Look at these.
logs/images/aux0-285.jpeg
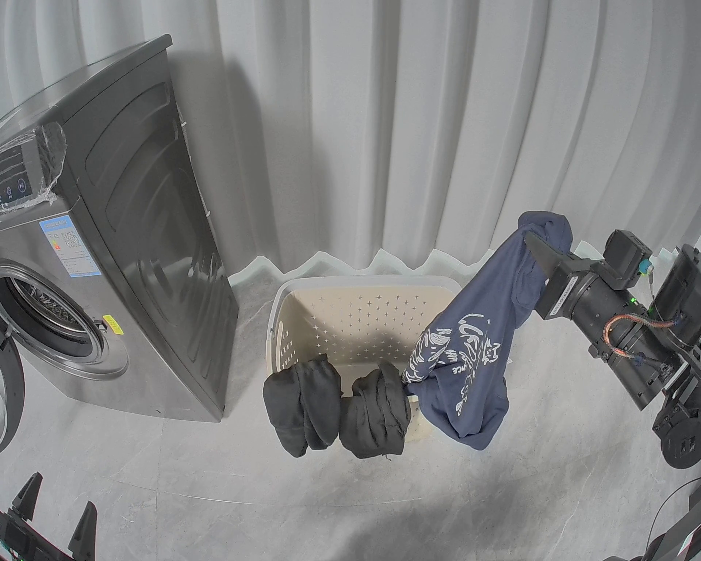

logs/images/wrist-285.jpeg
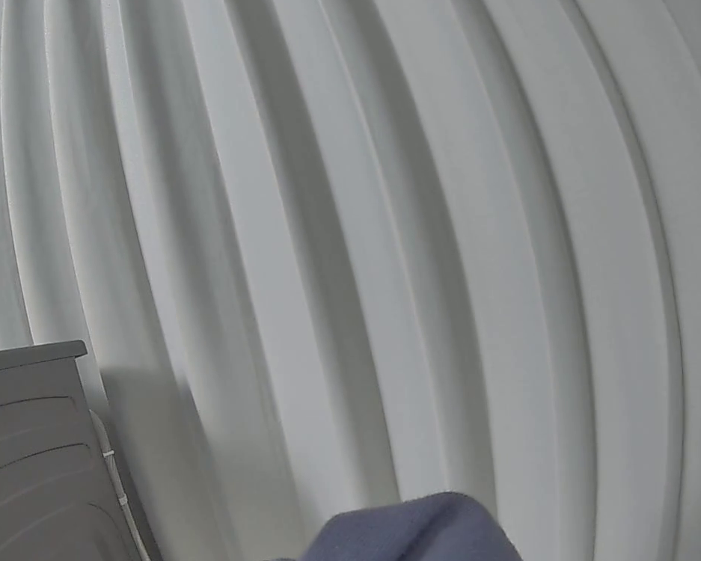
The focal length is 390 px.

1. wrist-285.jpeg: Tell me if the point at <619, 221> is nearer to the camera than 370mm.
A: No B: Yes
A
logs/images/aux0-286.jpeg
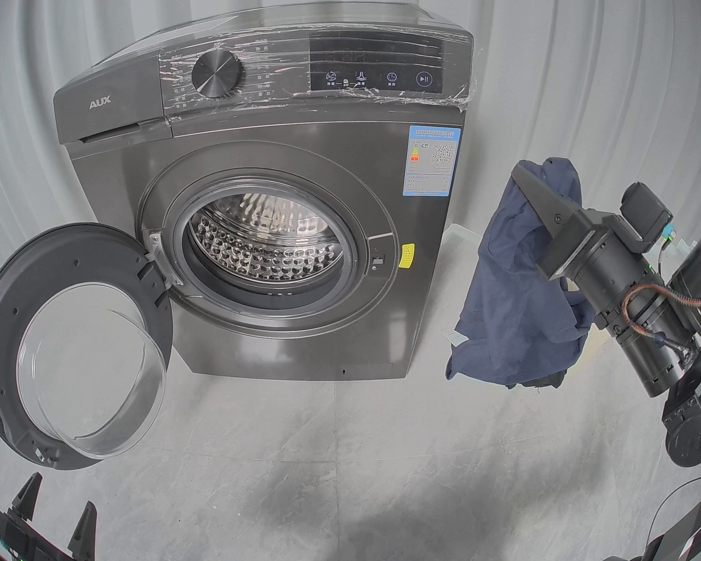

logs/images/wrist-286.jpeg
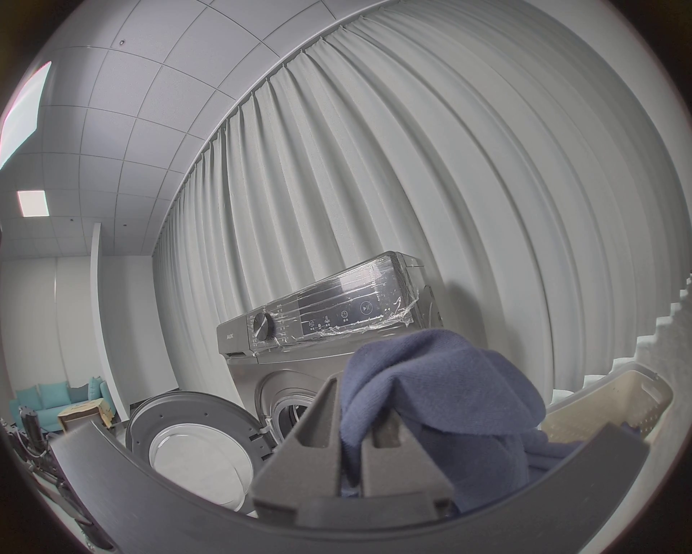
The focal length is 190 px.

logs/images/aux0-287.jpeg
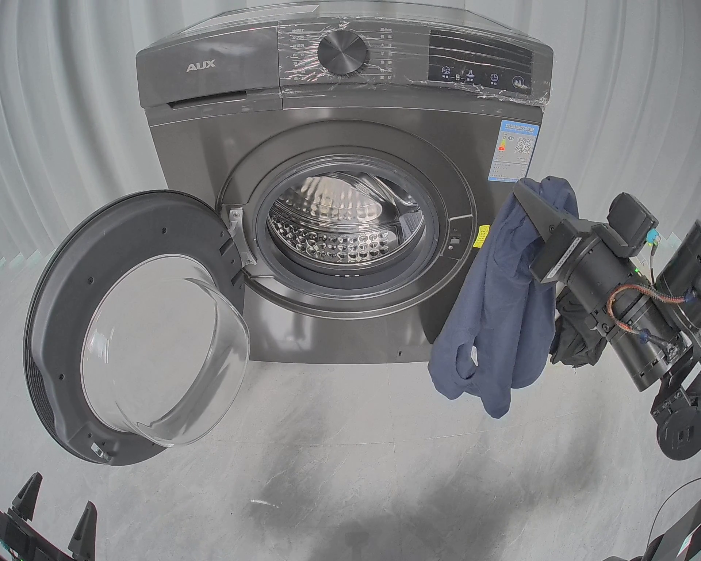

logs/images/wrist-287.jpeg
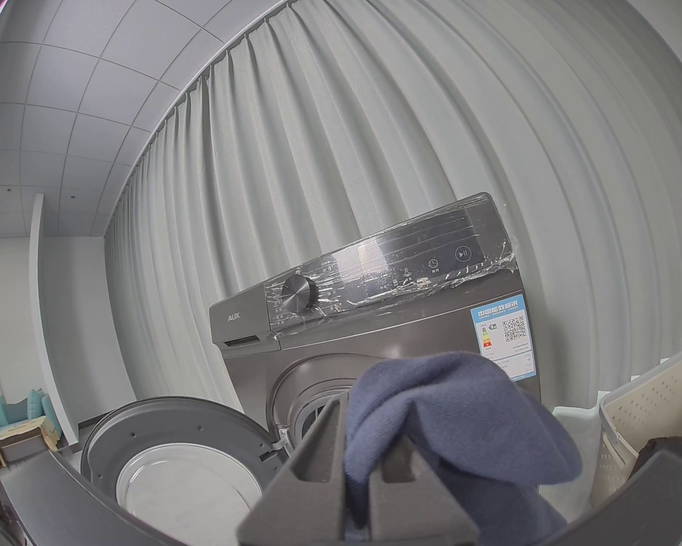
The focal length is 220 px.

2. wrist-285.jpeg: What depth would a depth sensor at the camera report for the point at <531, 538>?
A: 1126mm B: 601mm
B
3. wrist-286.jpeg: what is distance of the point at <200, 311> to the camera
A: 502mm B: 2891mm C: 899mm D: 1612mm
D
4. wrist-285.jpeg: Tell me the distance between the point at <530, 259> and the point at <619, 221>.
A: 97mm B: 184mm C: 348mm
B
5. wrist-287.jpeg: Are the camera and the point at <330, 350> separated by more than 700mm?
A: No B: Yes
A
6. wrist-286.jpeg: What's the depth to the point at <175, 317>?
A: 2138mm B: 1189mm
A
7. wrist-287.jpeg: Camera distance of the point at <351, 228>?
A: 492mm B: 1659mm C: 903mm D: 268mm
C
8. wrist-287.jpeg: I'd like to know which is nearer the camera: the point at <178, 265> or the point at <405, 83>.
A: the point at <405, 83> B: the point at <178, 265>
A
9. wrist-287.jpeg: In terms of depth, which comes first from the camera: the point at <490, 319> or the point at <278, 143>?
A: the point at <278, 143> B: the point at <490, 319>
B
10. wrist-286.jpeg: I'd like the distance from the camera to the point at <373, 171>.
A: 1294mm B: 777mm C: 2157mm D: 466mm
B
